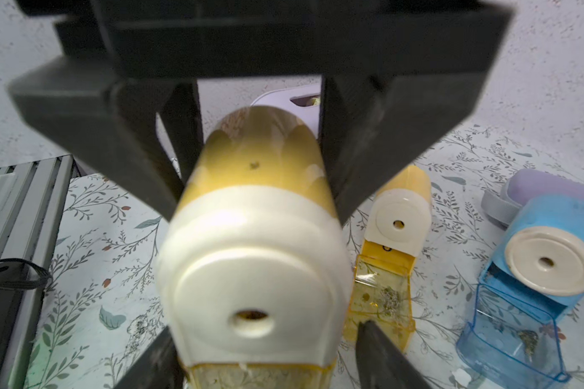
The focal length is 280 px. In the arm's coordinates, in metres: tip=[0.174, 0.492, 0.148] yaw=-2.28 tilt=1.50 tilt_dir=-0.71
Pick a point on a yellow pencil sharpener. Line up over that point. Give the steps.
Yellow pencil sharpener: pixel (252, 214)
Spot straight below the gripper: (273, 342)
Offset right in the picture ≈ -0.003 m
Offset up in the picture ≈ -0.012 m (as if seen from straight overhead; perspective puts the point's pixel above the landing spot)
Picture right, in the arm's axes = (cos(yaw), sin(yaw)) = (cos(-2.28), sin(-2.28)) = (-0.651, -0.759)
Picture up, in the arm's axes = (-sin(yaw), cos(yaw)) = (0.759, -0.651)
Move = offset right × picture right + offset up × picture up = -0.003 × (-0.651, -0.759) + (-0.012) × (0.759, -0.651) = (-0.007, 0.010) m
Target = tip + move = (0.174, 0.492) + (-0.007, 0.010) = (0.167, 0.502) m
Distance to move = √((-0.007)² + 0.010²) = 0.012 m
Lined up before the move (within 0.02 m)? 0.012 < 0.02, so yes
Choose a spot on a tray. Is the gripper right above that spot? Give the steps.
Tray: pixel (258, 388)
Spot straight below the gripper: (273, 342)
Offset right in the picture ≈ -0.004 m
Offset up in the picture ≈ -0.012 m
Picture right, in the arm's axes = (cos(yaw), sin(yaw)) = (cos(-2.28), sin(-2.28)) = (-0.651, -0.759)
Picture up, in the arm's axes = (-sin(yaw), cos(yaw)) = (0.759, -0.651)
Move = offset right × picture right + offset up × picture up = -0.004 × (-0.651, -0.759) + (-0.012) × (0.759, -0.651) = (-0.007, 0.011) m
Target = tip + move = (0.174, 0.492) + (-0.007, 0.011) = (0.167, 0.503) m
Distance to move = √((-0.007)² + 0.011²) = 0.013 m
Lined up (within 0.02 m)? 0.013 < 0.02, so yes
